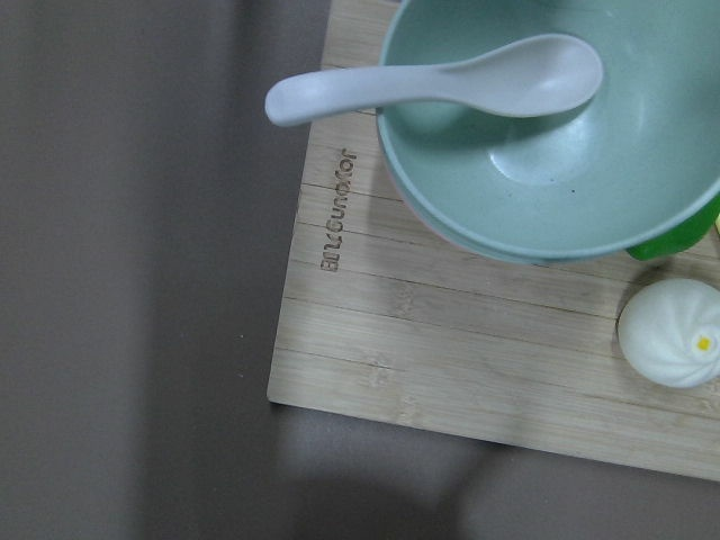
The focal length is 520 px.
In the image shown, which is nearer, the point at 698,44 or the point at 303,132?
the point at 698,44

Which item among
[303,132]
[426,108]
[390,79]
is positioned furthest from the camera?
[303,132]

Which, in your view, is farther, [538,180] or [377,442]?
[377,442]

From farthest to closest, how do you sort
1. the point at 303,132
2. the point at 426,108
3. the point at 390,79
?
the point at 303,132, the point at 426,108, the point at 390,79

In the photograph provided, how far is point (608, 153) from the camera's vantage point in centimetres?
23.8

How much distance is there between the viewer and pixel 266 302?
31.9 cm

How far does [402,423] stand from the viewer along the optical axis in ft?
1.05

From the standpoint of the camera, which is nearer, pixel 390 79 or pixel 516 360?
pixel 390 79

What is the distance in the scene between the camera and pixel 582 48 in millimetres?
238

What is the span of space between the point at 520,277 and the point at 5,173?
320 millimetres

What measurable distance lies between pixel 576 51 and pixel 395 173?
10.9cm

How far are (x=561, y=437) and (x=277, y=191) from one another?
229mm

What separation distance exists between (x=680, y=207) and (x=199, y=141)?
0.25 meters

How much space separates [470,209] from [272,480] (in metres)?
0.21

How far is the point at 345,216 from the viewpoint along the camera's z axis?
307 mm

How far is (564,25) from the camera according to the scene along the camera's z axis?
239 mm

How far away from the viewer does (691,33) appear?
0.21 meters

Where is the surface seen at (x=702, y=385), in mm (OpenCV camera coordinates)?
(205, 70, 312)

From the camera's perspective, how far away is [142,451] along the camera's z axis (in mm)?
330

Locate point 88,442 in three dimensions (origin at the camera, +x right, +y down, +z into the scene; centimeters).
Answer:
(-17.4, 11.1, 33.1)

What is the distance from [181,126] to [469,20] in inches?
6.98

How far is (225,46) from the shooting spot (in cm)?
30.8

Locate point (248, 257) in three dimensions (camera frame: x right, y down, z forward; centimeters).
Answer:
(-6.9, -0.7, 31.7)
